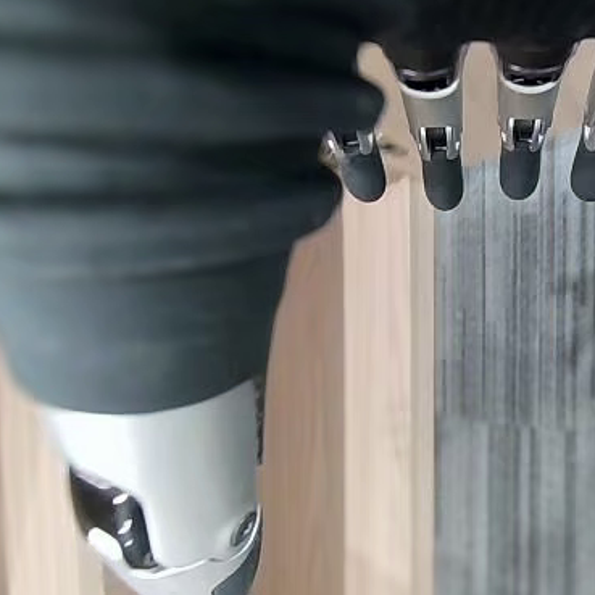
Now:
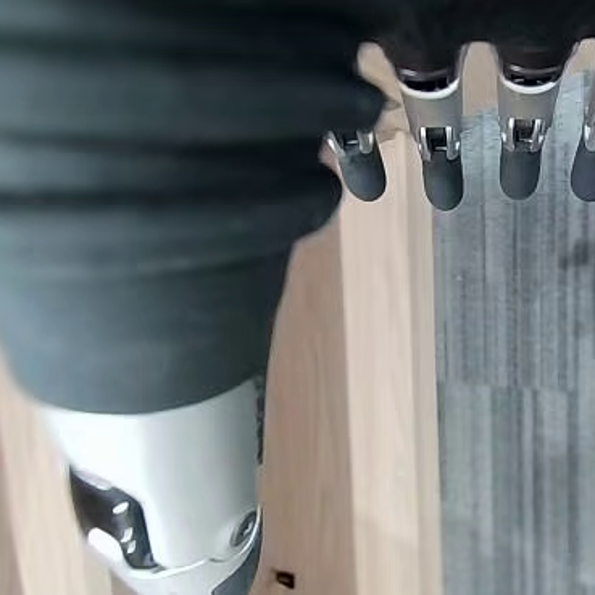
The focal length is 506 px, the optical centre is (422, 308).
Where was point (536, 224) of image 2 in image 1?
[535, 266]
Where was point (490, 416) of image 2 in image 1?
[488, 453]
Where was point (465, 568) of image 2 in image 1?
out of view
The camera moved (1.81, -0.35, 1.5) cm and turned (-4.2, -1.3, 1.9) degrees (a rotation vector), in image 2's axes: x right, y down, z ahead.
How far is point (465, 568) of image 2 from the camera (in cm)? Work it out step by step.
Match in image 1: out of view, so can't triangulate
Depth ≈ 75.1 cm
